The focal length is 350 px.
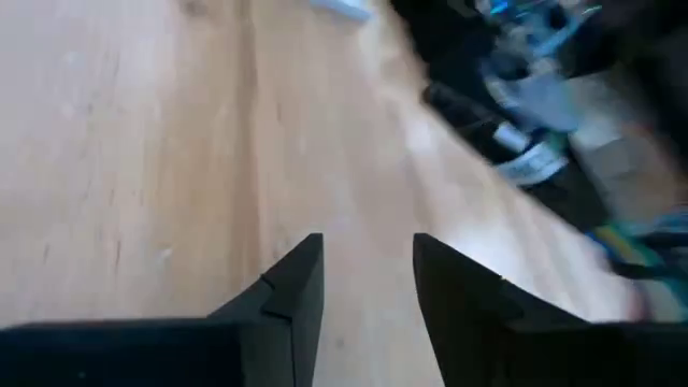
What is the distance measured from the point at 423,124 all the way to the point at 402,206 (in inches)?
3.32

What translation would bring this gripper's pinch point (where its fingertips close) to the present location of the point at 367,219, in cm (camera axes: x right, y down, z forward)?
(0.2, -0.7, 5.3)

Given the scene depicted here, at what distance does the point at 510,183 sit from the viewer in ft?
0.950

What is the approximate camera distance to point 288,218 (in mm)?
136

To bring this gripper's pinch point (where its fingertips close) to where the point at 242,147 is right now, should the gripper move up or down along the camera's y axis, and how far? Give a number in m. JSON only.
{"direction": "up", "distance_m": 0.037}

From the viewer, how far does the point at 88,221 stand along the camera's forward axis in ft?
0.310

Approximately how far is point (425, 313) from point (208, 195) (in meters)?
0.080

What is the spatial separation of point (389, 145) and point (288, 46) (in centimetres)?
7.8

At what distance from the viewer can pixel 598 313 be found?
27.9 centimetres

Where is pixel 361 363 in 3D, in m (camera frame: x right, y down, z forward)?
(0.007, 0.061, 0.125)

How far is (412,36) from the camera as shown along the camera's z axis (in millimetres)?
304

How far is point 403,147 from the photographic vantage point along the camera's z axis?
0.695ft

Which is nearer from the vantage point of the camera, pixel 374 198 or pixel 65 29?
pixel 65 29

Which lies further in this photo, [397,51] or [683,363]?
[397,51]

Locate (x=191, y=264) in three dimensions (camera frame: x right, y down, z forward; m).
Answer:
(-0.045, 0.022, 0.106)

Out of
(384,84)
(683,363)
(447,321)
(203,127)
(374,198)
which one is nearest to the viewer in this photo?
(683,363)

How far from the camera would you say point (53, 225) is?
89mm

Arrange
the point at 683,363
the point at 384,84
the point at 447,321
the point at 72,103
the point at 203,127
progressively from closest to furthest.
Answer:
the point at 683,363 < the point at 447,321 < the point at 72,103 < the point at 203,127 < the point at 384,84

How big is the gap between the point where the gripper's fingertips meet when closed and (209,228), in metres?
0.055

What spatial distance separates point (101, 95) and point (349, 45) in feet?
0.518

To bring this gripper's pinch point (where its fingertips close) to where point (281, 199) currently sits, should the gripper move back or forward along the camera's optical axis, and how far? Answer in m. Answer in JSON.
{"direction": "forward", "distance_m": 0.028}

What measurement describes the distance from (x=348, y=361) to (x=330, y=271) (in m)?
0.033

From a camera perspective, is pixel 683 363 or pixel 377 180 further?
pixel 377 180

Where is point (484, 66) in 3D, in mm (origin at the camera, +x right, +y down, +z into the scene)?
(133, -119, 322)

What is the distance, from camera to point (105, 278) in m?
0.091

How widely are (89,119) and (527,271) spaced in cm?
25.5

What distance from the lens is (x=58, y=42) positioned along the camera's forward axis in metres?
0.112
